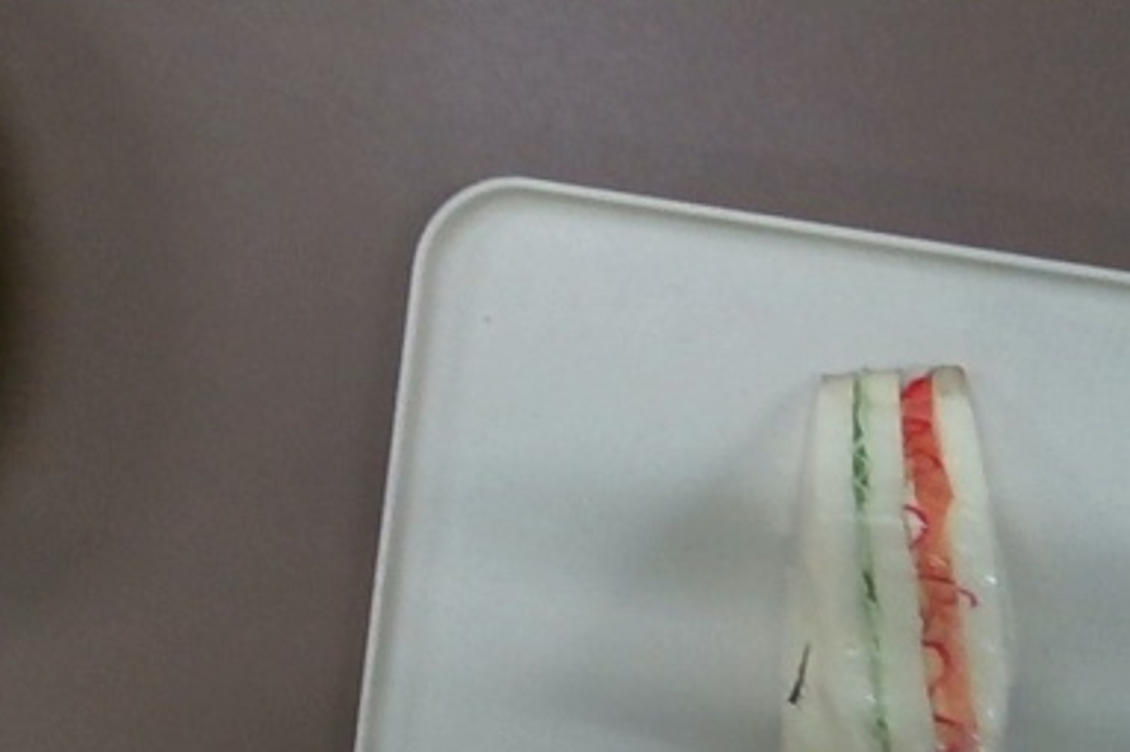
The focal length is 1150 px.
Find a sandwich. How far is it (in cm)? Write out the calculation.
Location: (901, 594)
Edges: (789, 594), (1001, 594)
Size in the image = 1001 − 789 = 212 px
Physical size ≈ 6.2 cm
Depth = focal length × physical size ÷ size in the image = 1150 × 6.2 ÷ 212 = 33.6 cm
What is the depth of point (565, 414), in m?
0.40
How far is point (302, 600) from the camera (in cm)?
42.2
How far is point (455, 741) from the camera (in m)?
0.42
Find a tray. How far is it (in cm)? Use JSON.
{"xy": [570, 594], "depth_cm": 40.7}
